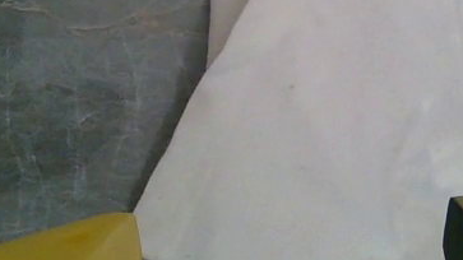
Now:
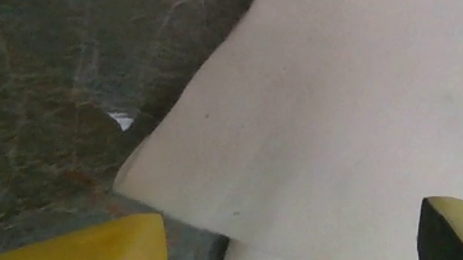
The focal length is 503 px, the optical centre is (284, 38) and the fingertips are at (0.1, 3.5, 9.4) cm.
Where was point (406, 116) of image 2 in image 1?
[280, 183]
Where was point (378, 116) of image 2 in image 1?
[261, 185]
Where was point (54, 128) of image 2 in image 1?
[65, 214]
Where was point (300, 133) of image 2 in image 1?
[214, 202]
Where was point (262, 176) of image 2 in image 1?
[196, 231]
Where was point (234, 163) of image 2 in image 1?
[175, 224]
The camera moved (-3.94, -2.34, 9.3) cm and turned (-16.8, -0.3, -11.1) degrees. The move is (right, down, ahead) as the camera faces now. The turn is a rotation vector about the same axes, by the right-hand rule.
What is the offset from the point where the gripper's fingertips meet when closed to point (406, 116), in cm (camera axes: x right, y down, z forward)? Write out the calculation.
Same point in image 1: (280, 183)
Lens distortion: small
Corrected for the turn = (280, 183) rotated by (16.8, 0.3, 11.1) degrees = (270, 30)
Parallax in x = 270 − 406 = -136 px
Pixels from centre = 270 − 284 = -14 px
Depth = (focal length × move right − pixels from centre × move ahead) / parallax = (503 × (-3.94) − (-14) × 9.3) / (-136) = (-1981.82 − (-130.2)) / (-136) = -1851.62 / (-136) = 13.6 cm
Right of the camera = (x − centre x) × depth / focal length = (406 − 284) × 13.6 / 503 = 3.3 cm
Down from the camera = (y − centre y) × depth / focal length = (116 − 38) × 13.6 / 503 = 2.1 cm
Offset = (right, down, depth) − fingertips = (3.3, 2.1, 13.6) − (0.1, 3.5, 9.4) = (3.2, -1.4, 4.2) cm
Between the fingers? no
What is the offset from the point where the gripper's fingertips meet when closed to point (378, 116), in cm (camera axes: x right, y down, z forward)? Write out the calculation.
Same point in image 1: (261, 185)
Lens distortion: small
Corrected for the turn = (261, 185) rotated by (16.8, 0.3, 11.1) degrees = (252, 28)
Parallax in x = 252 − 378 = -126 px
Pixels from centre = 252 − 284 = -32 px
Depth = (focal length × move right − pixels from centre × move ahead) / parallax = (503 × (-3.94) − (-32) × 9.3) / (-126) = (-1981.82 − (-297.6)) / (-126) = -1684.22 / (-126) = 13.4 cm
Right of the camera = (x − centre x) × depth / focal length = (378 − 284) × 13.4 / 503 = 2.5 cm
Down from the camera = (y − centre y) × depth / focal length = (116 − 38) × 13.4 / 503 = 2.1 cm
Offset = (right, down, depth) − fingertips = (2.5, 2.1, 13.4) − (0.1, 3.5, 9.4) = (2.4, -1.4, 4.0) cm
Between the fingers? no
